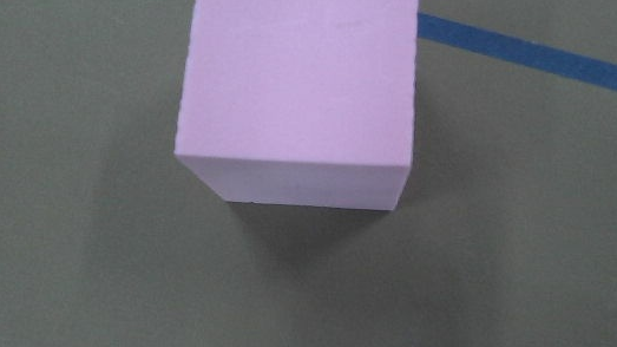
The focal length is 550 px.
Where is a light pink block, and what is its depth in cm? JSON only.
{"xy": [297, 112], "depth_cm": 14.4}
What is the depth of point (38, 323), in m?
0.202
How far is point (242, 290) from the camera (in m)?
0.198
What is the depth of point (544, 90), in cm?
20.3
